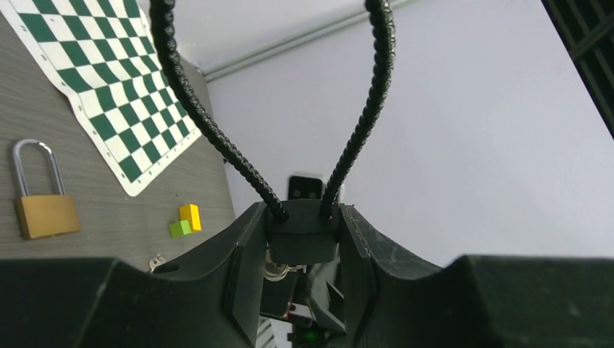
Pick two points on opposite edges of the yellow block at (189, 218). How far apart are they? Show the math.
Real size ≈ 4.7 cm
Endpoints: (188, 205), (191, 229)
Size in pixels = sqrt((191 - 188)^2 + (229 - 205)^2) = 24 px
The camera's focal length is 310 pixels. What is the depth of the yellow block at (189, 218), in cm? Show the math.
Depth = focal length * real size / size in pixels = 310 * 4.7 / 24 = 60.7 cm
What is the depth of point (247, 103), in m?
0.929
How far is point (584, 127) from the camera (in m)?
0.740
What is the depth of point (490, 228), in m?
0.746
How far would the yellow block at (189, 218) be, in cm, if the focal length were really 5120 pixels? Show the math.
Depth = focal length * real size / size in pixels = 5120 * 4.7 / 24 = 1002.7 cm
